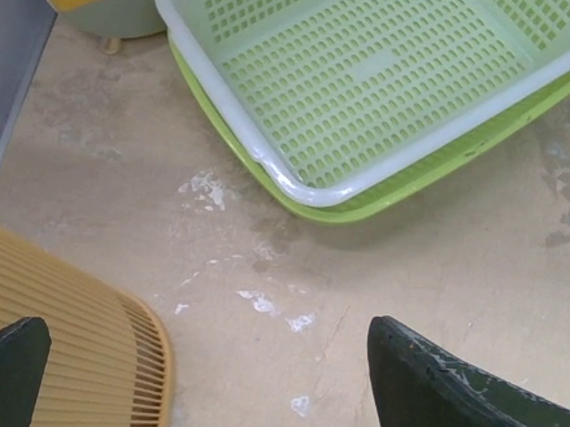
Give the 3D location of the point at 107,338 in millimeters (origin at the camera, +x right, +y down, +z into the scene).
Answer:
(-108, 75, 327)

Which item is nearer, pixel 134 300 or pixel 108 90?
pixel 134 300

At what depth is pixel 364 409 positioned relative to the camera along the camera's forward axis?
46.9cm

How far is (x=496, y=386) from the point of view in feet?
0.322

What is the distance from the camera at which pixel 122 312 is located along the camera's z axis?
0.382m

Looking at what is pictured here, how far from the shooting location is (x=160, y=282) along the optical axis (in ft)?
1.645

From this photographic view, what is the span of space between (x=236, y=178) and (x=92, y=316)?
0.836 ft

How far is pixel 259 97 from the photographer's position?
564mm

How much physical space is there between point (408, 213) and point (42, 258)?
0.353m

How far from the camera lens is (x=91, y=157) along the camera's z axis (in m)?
0.543

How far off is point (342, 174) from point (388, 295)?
0.120 metres

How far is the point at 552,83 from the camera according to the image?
1.536 feet

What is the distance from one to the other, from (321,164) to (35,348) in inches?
16.81

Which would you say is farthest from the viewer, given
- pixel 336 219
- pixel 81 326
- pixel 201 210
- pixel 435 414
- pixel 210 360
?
pixel 201 210

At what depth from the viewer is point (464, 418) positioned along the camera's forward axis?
8.9 centimetres

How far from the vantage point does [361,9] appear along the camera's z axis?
602 mm

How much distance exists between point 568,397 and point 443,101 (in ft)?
0.944

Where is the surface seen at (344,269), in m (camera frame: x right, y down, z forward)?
(0.053, 0.051, 0.512)

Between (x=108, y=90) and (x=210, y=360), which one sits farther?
(x=108, y=90)

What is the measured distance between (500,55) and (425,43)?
7.5 centimetres

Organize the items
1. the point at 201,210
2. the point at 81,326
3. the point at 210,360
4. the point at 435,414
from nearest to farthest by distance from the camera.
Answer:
the point at 435,414 → the point at 81,326 → the point at 210,360 → the point at 201,210

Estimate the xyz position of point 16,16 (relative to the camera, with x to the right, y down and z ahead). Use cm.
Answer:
(-28.9, -21.2, 58.3)

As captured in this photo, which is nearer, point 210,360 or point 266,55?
point 210,360
